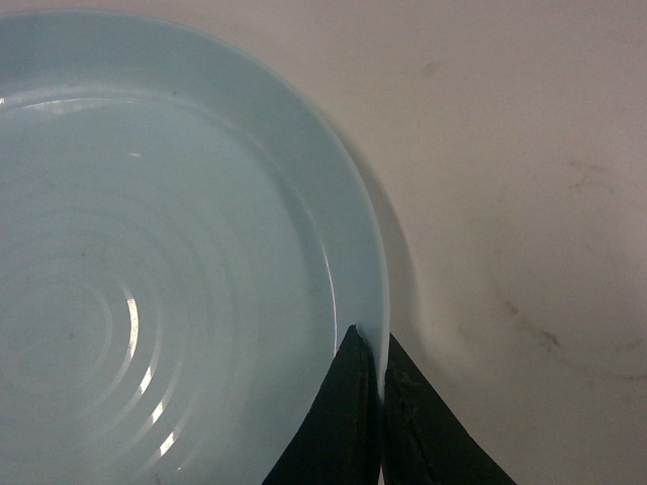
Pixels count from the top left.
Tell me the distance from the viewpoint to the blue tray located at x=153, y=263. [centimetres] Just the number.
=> 11.1
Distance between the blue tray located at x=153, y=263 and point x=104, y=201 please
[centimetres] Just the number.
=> 2.3
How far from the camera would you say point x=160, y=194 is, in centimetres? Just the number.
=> 11.5
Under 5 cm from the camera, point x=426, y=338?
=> no
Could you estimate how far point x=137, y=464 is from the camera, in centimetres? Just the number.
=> 10.0
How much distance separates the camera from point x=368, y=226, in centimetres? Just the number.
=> 10.3
